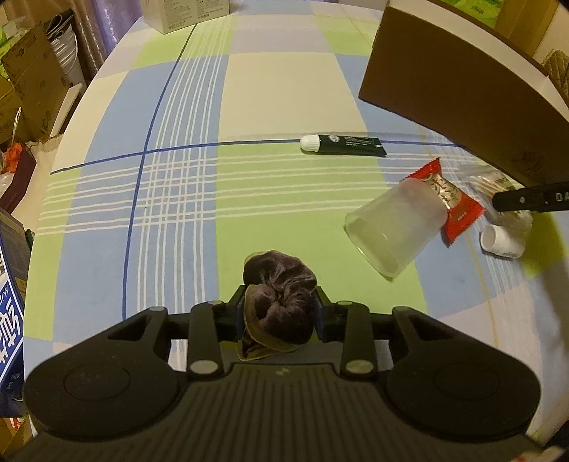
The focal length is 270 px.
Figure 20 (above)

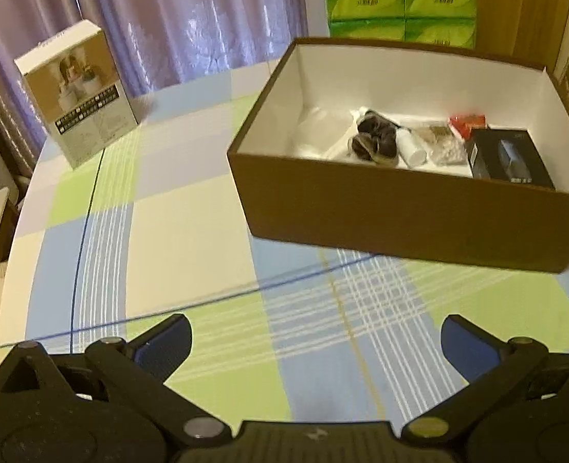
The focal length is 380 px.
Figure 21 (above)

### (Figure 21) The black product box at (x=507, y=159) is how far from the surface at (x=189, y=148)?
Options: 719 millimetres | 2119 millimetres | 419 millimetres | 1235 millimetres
419 millimetres

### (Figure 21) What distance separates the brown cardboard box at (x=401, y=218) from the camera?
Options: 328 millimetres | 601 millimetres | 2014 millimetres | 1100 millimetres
328 millimetres

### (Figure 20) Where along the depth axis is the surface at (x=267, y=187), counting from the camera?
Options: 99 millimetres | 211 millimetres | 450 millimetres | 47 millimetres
211 millimetres

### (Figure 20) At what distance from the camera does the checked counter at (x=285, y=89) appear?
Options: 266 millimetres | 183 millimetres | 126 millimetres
266 millimetres

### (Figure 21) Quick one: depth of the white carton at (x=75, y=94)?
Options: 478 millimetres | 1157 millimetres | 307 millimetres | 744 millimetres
478 millimetres

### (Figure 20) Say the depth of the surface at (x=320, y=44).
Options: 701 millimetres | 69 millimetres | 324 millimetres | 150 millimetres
324 millimetres

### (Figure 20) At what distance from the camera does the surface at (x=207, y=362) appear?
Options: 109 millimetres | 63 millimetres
63 millimetres

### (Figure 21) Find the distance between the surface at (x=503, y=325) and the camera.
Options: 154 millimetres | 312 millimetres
312 millimetres

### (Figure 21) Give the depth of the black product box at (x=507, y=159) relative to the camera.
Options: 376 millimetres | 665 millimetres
376 millimetres

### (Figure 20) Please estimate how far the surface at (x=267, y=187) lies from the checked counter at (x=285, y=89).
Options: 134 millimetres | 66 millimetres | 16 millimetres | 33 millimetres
134 millimetres

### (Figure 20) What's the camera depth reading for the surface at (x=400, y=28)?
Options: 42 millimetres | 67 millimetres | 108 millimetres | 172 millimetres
172 millimetres

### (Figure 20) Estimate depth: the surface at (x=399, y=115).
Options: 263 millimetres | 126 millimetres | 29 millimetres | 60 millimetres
263 millimetres

